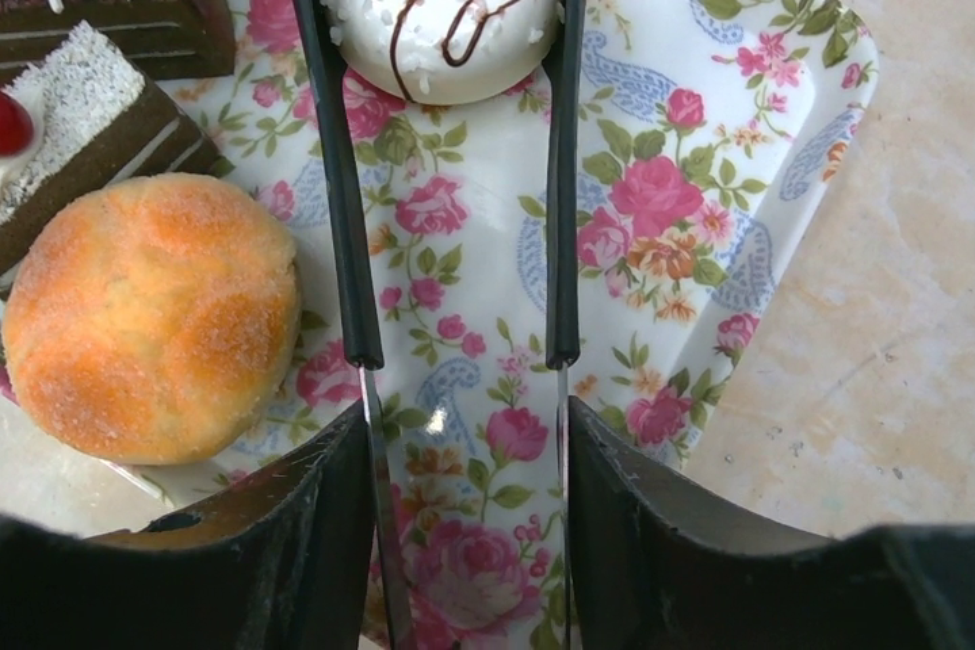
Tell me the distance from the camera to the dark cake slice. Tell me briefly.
Approximately 130 mm.
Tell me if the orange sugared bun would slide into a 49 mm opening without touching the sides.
No.
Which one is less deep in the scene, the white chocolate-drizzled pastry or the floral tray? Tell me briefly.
Should be the white chocolate-drizzled pastry.
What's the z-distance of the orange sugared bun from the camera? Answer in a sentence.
Its depth is about 119 mm.
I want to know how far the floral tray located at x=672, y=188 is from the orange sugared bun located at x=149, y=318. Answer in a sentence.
The distance is about 139 mm.
